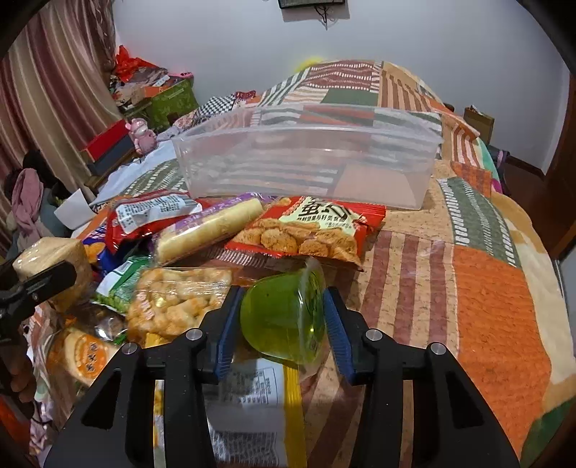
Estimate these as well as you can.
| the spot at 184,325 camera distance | 10.5cm |
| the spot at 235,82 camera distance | 133.8cm |
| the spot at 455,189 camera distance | 19.1cm |
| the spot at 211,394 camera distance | 8.1cm |
